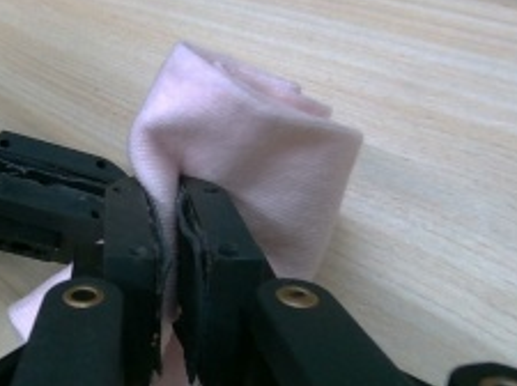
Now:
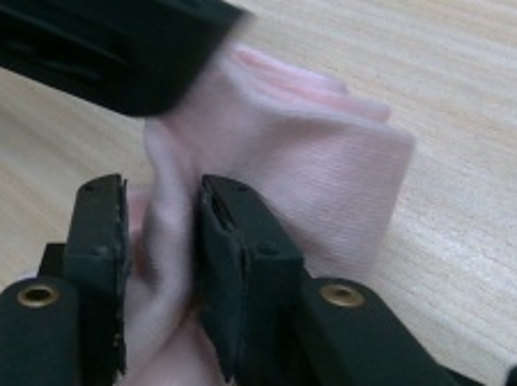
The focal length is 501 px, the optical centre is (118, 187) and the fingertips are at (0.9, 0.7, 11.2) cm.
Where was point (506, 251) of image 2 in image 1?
[442, 223]
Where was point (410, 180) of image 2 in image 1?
[358, 169]
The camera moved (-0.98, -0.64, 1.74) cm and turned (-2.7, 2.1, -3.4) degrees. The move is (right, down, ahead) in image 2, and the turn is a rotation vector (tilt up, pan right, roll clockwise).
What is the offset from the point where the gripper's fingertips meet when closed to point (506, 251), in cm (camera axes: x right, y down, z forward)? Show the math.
Match in image 1: (442, 223)
Lens distortion: small
Without the rotation = (442, 223) rotated by (2.7, -2.1, 3.4) degrees = (414, 217)
Shift in x = 414 - 506 = -92 px
Pixels from centre = 414 - 118 = 296 px
Depth = (focal length * move right - pixels from centre * move ahead) / shift = (501 * (-0.98) - 296 * 1.74) / (-92) = (-490.98 - 515.04) / (-92) = -1006.02 / (-92) = 10.9 cm
Right of the camera = (x - centre x) * depth / focal length = (506 - 118) * 10.9 / 501 = 8.4 cm
Down from the camera = (y - centre y) * depth / focal length = (251 - 187) * 10.9 / 501 = 1.4 cm
From the fingertips = (right, down, depth) - fingertips = (8.4, 1.4, 10.9) - (0.9, 0.7, 11.2) = (7.5, 0.7, -0.3) cm
Between the fingers? no
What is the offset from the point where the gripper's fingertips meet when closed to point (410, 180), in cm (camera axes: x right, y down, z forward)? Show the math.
Match in image 1: (358, 169)
Lens distortion: small
Without the rotation = (358, 169) rotated by (2.7, -2.1, 3.4) degrees = (338, 159)
Shift in x = 338 - 410 = -72 px
Pixels from centre = 338 - 118 = 220 px
Depth = (focal length * move right - pixels from centre * move ahead) / shift = (501 * (-0.98) - 220 * 1.74) / (-72) = (-490.98 - 382.8) / (-72) = -873.78 / (-72) = 12.1 cm
Right of the camera = (x - centre x) * depth / focal length = (410 - 118) * 12.1 / 501 = 7.1 cm
Down from the camera = (y - centre y) * depth / focal length = (180 - 187) * 12.1 / 501 = -0.2 cm
From the fingertips = (right, down, depth) - fingertips = (7.1, -0.2, 12.1) - (0.9, 0.7, 11.2) = (6.2, -0.9, 0.9) cm
Between the fingers? no
